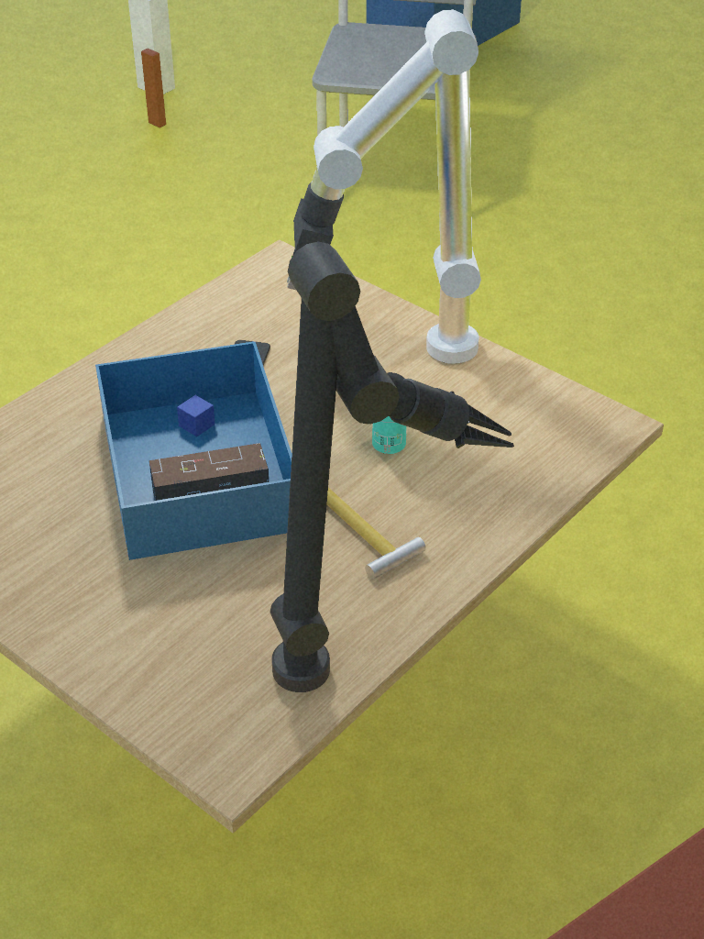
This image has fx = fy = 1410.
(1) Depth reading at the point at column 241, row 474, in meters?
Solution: 2.45 m.
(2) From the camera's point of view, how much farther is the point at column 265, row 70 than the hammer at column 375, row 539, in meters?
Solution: Around 2.71 m, I think.
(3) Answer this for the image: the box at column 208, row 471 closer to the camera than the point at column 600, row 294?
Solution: Yes
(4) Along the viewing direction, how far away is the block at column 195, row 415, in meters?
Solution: Somewhere near 2.60 m.
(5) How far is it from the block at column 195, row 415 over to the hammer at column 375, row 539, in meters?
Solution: 0.44 m or so.
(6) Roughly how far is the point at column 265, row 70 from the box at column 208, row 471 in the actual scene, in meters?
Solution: My estimate is 3.03 m.
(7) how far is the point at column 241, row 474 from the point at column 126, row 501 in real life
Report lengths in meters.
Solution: They're about 0.22 m apart.
